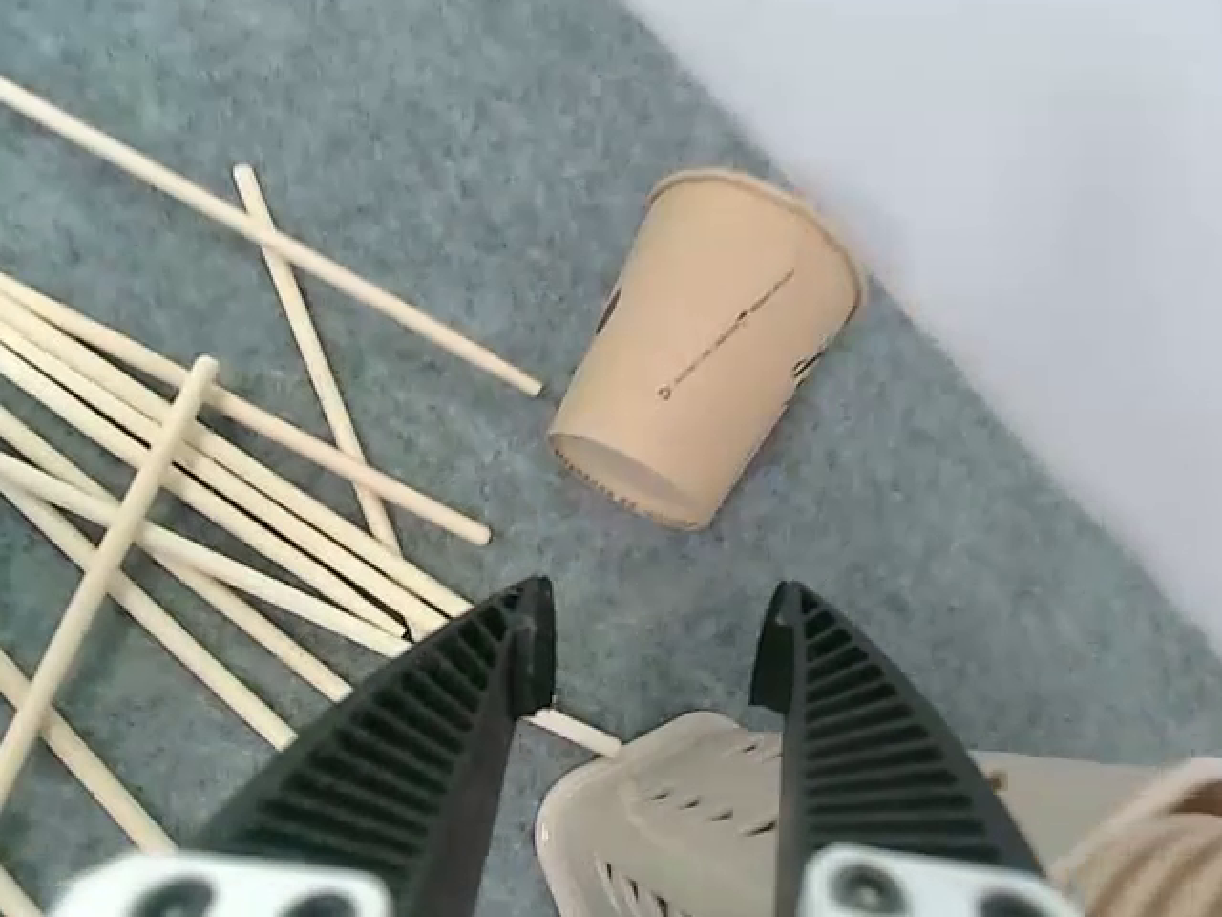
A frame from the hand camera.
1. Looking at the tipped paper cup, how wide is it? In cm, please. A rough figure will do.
6 cm
